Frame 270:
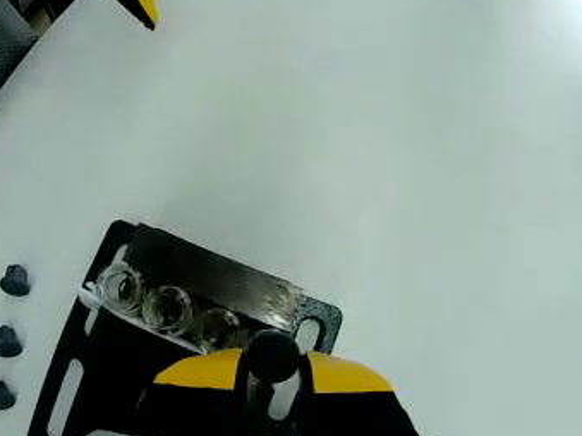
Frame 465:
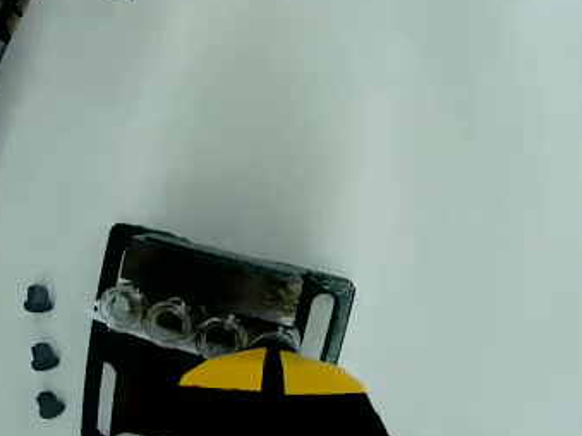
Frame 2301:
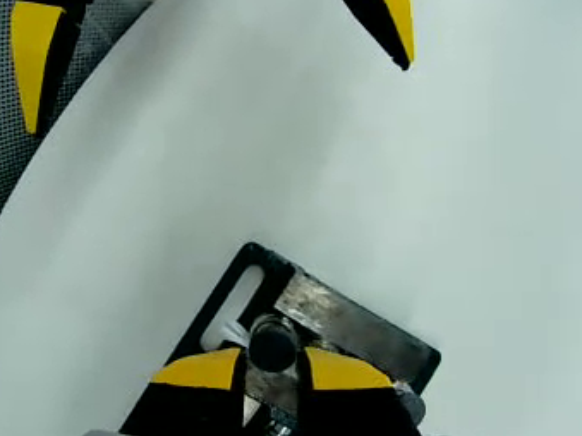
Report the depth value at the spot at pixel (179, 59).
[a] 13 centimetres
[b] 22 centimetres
b
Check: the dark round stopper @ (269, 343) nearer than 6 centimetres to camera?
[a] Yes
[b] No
b
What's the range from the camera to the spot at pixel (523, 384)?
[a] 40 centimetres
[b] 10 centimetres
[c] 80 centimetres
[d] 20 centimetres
d
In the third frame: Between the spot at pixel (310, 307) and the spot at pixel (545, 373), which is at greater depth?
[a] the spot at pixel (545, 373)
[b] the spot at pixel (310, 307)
a
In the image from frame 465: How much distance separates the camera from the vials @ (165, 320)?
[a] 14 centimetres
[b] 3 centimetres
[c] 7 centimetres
a
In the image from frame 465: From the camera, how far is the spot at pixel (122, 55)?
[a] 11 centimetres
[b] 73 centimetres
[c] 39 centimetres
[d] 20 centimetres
d
